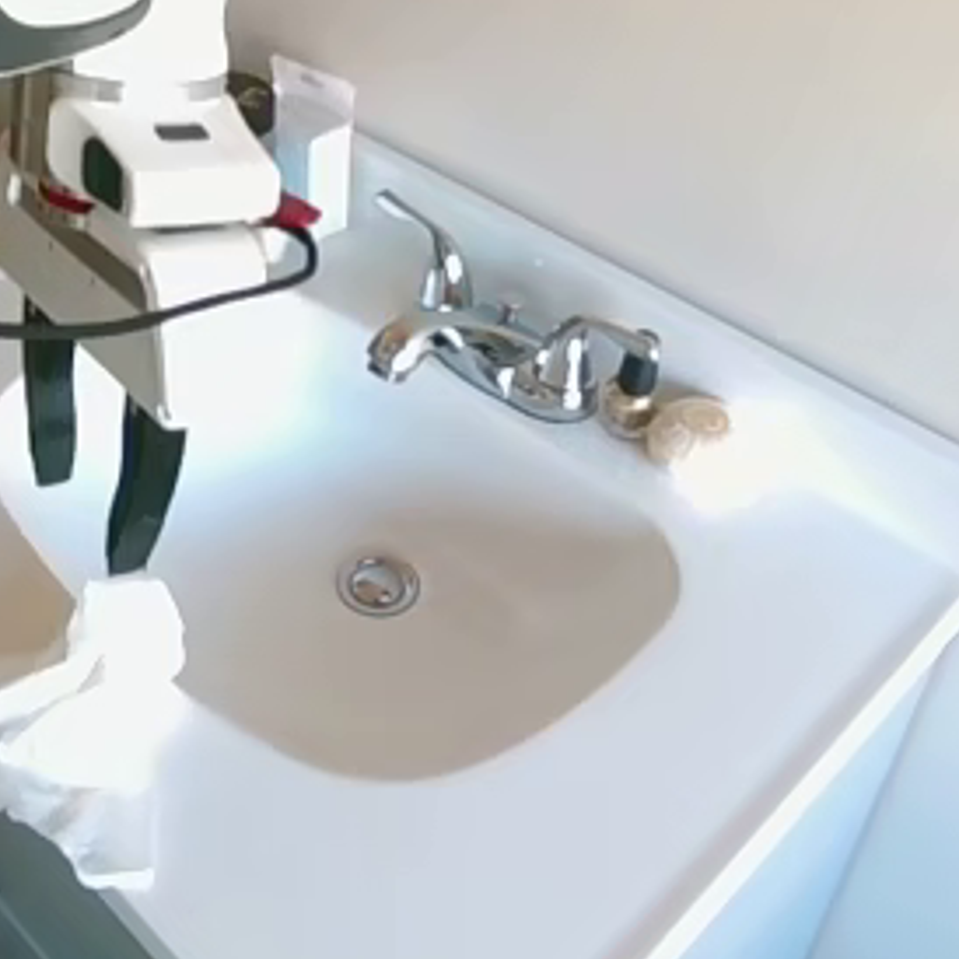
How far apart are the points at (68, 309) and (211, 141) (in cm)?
11.2
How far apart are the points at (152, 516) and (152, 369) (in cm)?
9.3
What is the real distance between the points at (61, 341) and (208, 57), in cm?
17.3
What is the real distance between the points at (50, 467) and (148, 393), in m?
0.154
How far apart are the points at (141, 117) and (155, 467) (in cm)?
15.0
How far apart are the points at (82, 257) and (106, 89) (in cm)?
8.4
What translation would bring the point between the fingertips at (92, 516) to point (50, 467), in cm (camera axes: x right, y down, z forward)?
-2.5, -2.0, 2.6
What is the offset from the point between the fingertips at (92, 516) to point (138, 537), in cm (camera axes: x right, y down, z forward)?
2.8, 0.2, -4.5
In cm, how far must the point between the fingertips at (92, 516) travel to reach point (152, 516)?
5.9
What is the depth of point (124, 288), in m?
0.555
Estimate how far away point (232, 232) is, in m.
0.534
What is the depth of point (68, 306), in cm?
60.0
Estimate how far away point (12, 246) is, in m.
0.651
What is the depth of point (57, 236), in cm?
60.6
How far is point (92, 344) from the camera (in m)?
0.582
